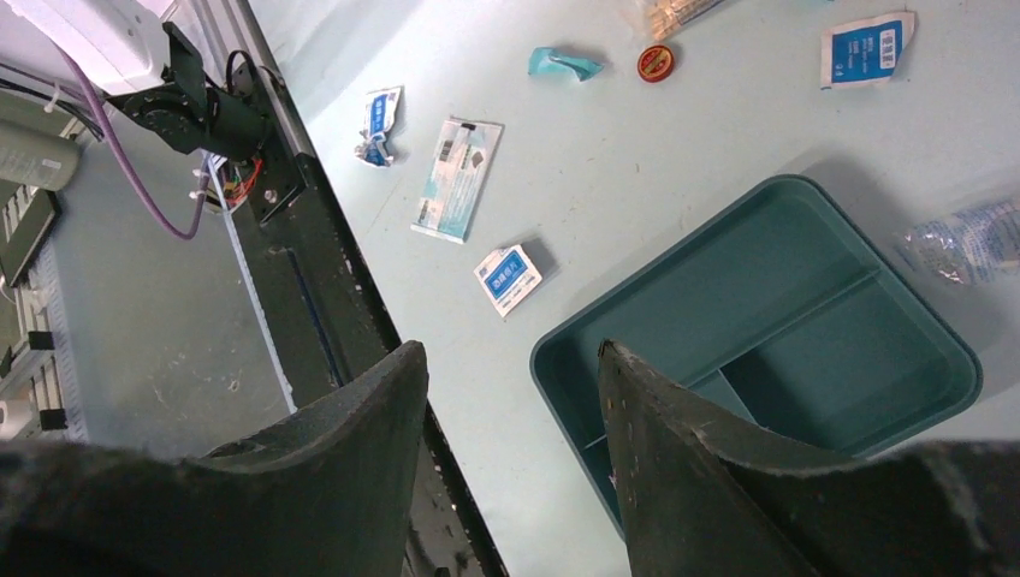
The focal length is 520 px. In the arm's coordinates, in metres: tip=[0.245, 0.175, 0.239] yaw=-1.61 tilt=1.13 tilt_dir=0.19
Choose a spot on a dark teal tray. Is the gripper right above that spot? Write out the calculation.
Dark teal tray: pixel (770, 313)
Where the gripper would land: (658, 373)
Error right in the picture: about 0.072 m
Error up in the picture: about 0.036 m
Picture right, in the arm's axes = (cos(yaw), sin(yaw)) = (cos(-1.61), sin(-1.61)) = (-0.039, -0.999)
Picture up, in the arm's axes = (-sin(yaw), cos(yaw)) = (0.999, -0.039)
Move = error right * picture right + error up * picture up = 0.072 * (-0.039, -0.999) + 0.036 * (0.999, -0.039) = (0.033, -0.073) m
Target = tip + move = (0.245, 0.175) + (0.033, -0.073) = (0.278, 0.102) m
Distance to move = sqrt(0.033^2 + (-0.073)^2) = 0.080 m
Lined up (within 0.02 m)? 0.080 >= 0.02, so no
